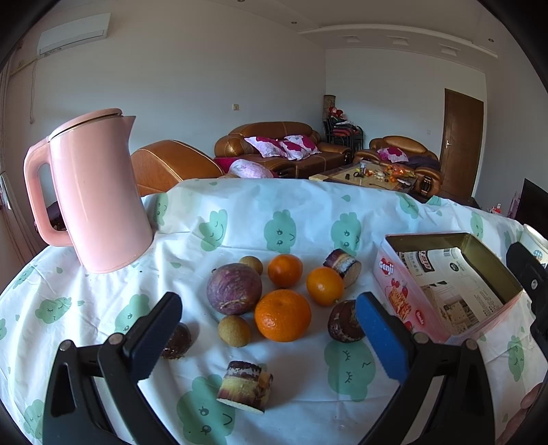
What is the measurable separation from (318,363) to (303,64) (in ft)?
14.690

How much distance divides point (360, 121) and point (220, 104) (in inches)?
116.74

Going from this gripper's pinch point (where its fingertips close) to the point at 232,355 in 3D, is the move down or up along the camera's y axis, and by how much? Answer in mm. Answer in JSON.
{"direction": "down", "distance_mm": 65}

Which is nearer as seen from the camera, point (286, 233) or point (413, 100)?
point (286, 233)

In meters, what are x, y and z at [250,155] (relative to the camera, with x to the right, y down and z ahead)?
(-0.193, -0.885, 2.253)

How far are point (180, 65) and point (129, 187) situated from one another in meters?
2.464

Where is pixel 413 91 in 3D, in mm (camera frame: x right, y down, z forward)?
(2816, -2773, 2594)

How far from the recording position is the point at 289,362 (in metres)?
0.145

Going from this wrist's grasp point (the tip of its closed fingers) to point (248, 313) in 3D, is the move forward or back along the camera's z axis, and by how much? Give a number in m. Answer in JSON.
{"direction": "forward", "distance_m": 0.057}

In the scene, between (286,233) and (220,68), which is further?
(220,68)

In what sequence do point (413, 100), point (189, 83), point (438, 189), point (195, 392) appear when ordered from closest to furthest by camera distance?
point (195, 392), point (189, 83), point (438, 189), point (413, 100)

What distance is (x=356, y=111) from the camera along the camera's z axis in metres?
3.576

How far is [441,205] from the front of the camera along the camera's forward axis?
0.279 m

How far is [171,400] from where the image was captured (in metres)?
0.106

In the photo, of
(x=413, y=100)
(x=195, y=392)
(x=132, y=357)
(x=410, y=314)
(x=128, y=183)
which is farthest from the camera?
(x=413, y=100)

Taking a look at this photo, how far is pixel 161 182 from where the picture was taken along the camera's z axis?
1.099m

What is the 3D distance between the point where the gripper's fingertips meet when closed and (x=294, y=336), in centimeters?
5.3

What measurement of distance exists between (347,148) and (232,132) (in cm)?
203.6

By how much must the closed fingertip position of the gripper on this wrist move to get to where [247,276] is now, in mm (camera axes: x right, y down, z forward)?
(-17, 1, 43)

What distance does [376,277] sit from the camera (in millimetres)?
221

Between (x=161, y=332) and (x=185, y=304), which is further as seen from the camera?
(x=185, y=304)

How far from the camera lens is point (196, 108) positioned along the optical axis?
81.59 inches

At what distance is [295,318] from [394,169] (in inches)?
88.77

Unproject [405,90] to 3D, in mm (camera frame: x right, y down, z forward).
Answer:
(2694, -2812, 2694)

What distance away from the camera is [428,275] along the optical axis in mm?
215

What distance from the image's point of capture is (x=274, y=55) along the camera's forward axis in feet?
8.195

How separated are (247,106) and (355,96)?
8.334 feet
